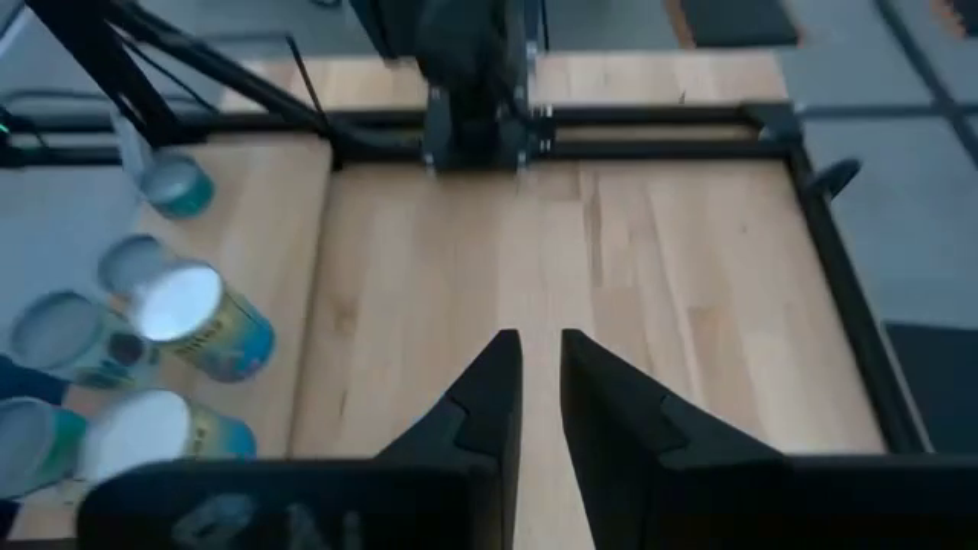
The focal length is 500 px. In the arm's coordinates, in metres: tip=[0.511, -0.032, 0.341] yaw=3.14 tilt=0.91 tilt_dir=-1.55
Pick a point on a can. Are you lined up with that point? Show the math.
Can: pixel (191, 315)
Where the gripper would land if it went straight down: (515, 515)
Error right in the image ≈ -0.233 m
Error up in the image ≈ 0.118 m
Image right, in the arm's axes = (cos(yaw), sin(yaw)) = (cos(3.14), sin(3.14)) = (-1.000, 0.002)
Image up, in the arm's axes = (-sin(yaw), cos(yaw)) = (-0.002, -1.000)
Move = error right × image right + error up × image up = -0.233 × (-1.000, 0.002) + 0.118 × (-0.002, -1.000) = (0.233, -0.118) m
Target = tip + move = (0.511, -0.032) + (0.233, -0.118) = (0.744, -0.150) m
Distance to move = √(0.233² + (-0.118)²) = 0.261 m
Lined up (within 0.02 m)? 0.261 ≥ 0.02, so no
